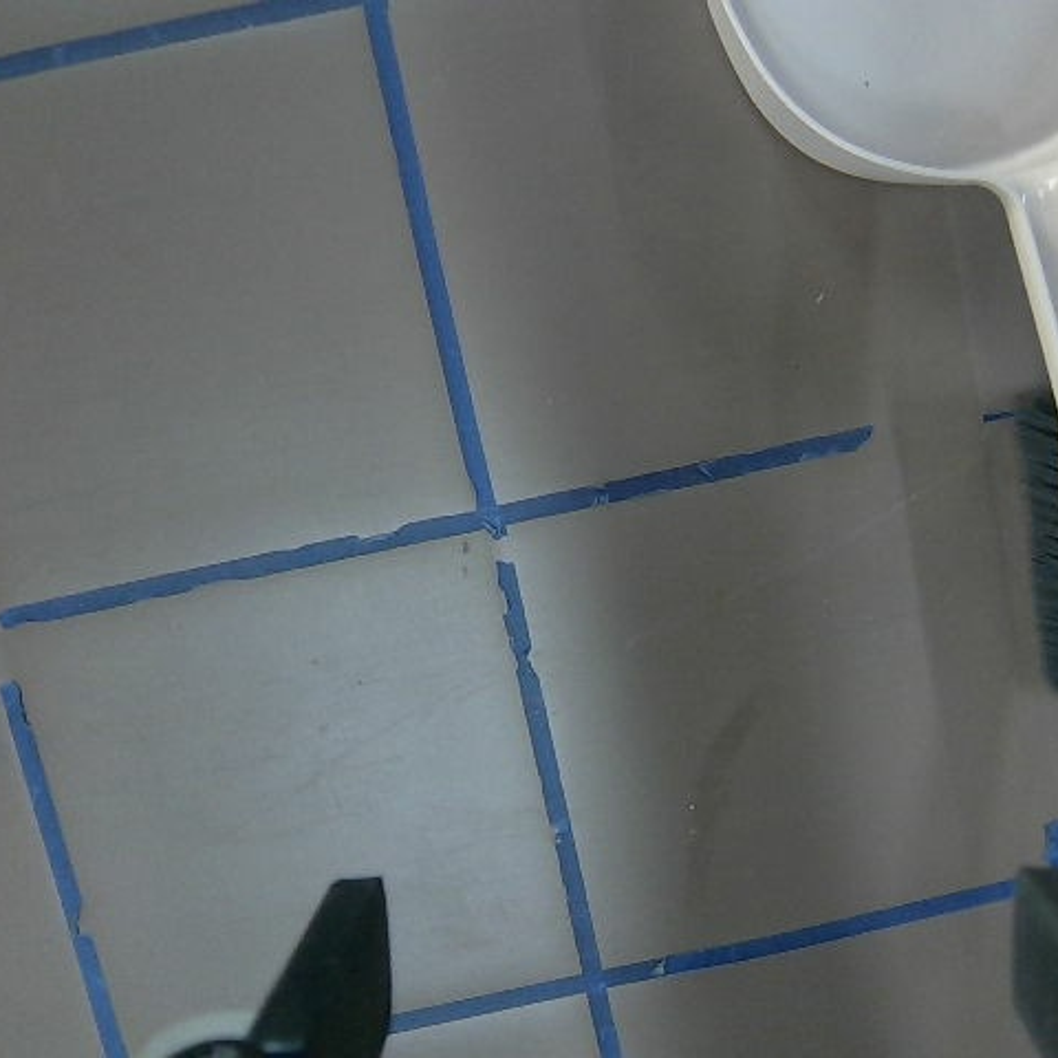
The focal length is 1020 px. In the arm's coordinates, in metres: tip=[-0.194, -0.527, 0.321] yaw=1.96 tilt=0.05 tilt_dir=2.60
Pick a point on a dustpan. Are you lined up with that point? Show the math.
Dustpan: pixel (959, 89)
Spot straight below the gripper: (616, 597)
Offset right in the image ≈ 0.160 m
Offset up in the image ≈ 0.232 m
Image right, in the arm's axes = (cos(yaw), sin(yaw)) = (cos(1.96), sin(1.96)) = (-0.379, 0.925)
Image up, in the arm's axes = (-sin(yaw), cos(yaw)) = (-0.925, -0.379)
Move = offset right · image right + offset up · image up = 0.160 · (-0.379, 0.925) + 0.232 · (-0.925, -0.379) = (-0.275, 0.060) m
New position = tip + move = (-0.194, -0.527) + (-0.275, 0.060) = (-0.469, -0.467) m
Length of the move = √((-0.275)² + 0.060²) = 0.281 m
Lined up (within 0.02 m)? 0.281 ≥ 0.02, so no
